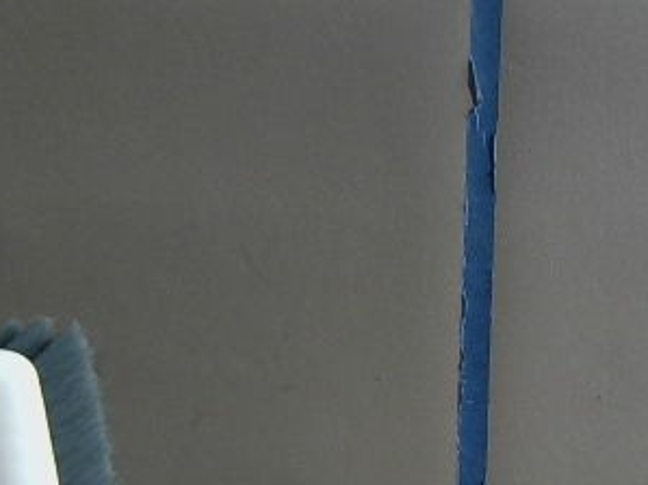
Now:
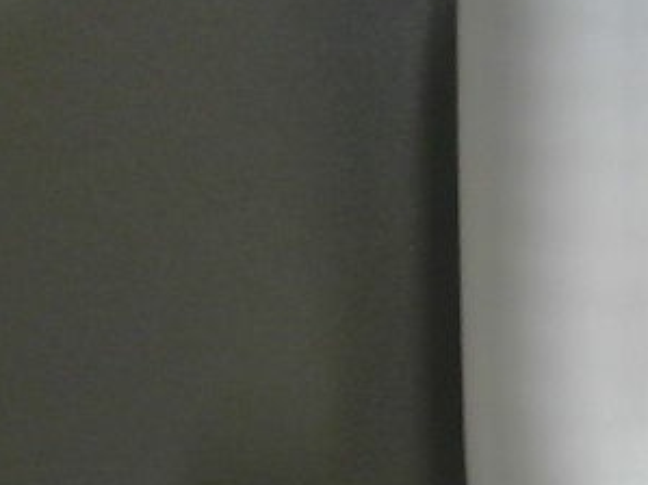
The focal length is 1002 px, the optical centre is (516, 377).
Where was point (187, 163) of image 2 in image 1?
out of view
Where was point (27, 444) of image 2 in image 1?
out of view
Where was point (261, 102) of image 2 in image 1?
out of view
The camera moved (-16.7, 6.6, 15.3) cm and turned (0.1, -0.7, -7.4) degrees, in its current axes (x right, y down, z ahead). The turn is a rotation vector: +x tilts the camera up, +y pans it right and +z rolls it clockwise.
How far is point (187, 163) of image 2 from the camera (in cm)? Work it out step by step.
In image 1: out of view, so can't triangulate
Depth ~ 18.1 cm
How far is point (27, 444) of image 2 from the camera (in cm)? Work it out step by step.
In image 1: out of view, so can't triangulate
Depth ~ 18.6 cm
